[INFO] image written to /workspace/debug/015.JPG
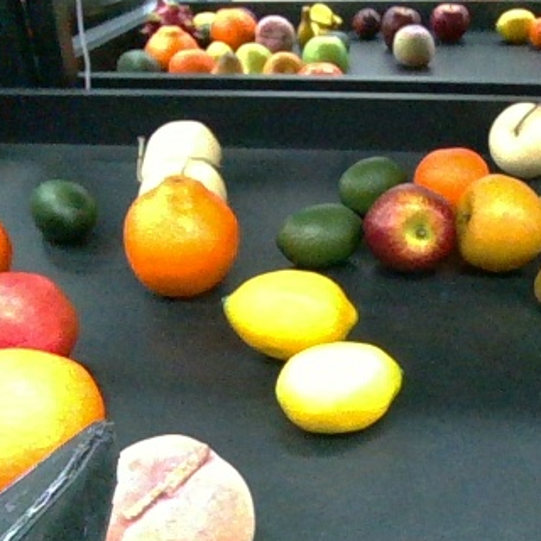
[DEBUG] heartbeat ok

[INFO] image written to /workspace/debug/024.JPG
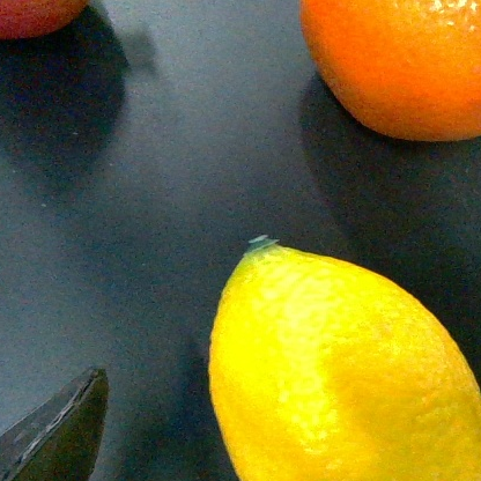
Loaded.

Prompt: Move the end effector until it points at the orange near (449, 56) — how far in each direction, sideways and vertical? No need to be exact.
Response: 0.04 meters to the right and 0.06 meters up.

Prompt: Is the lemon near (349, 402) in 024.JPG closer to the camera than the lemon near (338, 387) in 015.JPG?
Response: Yes.

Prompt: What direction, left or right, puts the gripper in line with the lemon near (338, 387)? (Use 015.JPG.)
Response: Left.

